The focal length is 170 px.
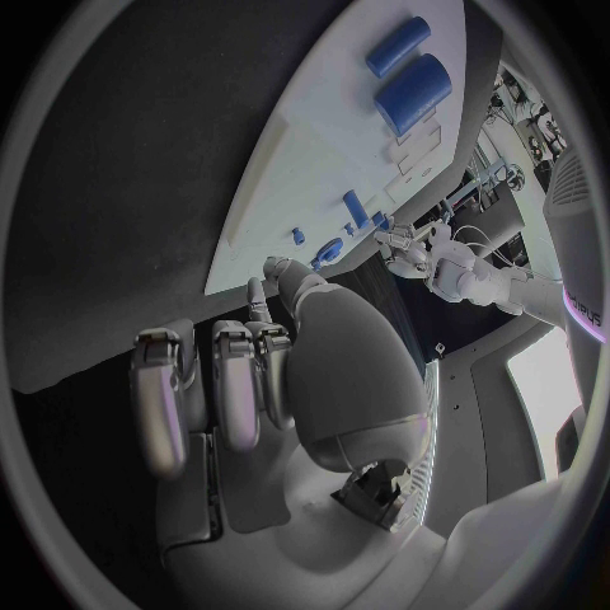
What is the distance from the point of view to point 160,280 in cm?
15.2

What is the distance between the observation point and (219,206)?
13.0 centimetres

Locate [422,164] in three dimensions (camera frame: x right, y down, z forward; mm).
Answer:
(192, -176, 194)

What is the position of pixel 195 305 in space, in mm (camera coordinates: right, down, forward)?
(-171, 2, 246)

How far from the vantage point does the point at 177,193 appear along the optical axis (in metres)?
0.095

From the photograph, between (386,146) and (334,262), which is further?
(334,262)

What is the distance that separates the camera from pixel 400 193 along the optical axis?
270mm

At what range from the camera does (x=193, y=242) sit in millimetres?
144

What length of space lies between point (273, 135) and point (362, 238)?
386 mm

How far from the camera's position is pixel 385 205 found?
29.3 cm

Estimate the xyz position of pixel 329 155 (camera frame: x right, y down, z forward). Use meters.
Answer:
(0.024, -0.099, 0.121)

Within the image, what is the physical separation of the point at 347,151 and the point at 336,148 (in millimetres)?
24

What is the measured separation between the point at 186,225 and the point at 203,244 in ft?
0.110

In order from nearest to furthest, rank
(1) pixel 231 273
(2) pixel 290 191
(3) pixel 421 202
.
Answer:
(2) pixel 290 191 → (1) pixel 231 273 → (3) pixel 421 202

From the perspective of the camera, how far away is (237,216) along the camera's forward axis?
13.2 cm

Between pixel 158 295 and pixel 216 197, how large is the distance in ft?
0.429

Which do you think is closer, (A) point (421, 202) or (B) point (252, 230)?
(B) point (252, 230)

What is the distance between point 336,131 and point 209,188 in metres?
0.108

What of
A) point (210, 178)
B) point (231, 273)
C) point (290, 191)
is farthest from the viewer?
point (231, 273)

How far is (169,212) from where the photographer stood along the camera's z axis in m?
0.102

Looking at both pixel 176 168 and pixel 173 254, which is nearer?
pixel 176 168

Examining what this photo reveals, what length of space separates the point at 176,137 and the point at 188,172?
2.4 cm

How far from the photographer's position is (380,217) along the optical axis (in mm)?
295
